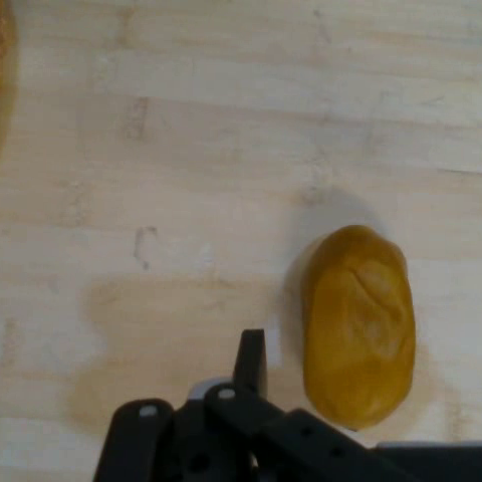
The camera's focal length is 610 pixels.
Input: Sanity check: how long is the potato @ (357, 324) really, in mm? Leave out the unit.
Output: 94
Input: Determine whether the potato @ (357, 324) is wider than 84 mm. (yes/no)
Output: no
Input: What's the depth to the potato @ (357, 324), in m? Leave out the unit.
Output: 0.265
